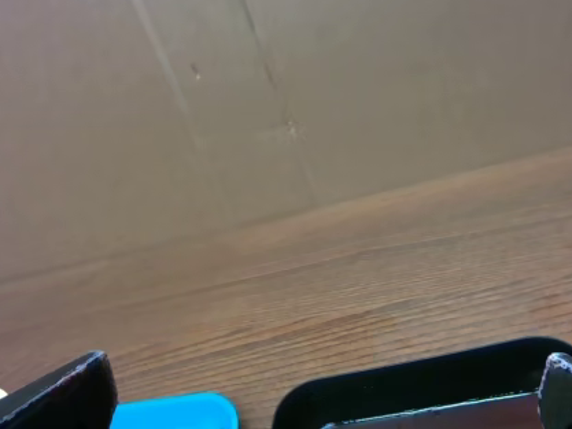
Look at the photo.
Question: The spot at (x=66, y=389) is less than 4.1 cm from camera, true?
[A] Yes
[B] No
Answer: B

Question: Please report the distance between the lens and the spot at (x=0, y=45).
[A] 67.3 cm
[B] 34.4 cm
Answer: A

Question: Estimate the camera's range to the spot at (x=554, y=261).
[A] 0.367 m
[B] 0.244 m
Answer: A

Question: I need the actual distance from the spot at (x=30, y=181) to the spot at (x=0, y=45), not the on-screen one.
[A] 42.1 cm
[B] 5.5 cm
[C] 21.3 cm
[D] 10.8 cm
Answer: C

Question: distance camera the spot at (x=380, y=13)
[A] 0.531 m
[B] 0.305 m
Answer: A

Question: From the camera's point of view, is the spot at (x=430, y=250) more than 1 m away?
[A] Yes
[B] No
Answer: B

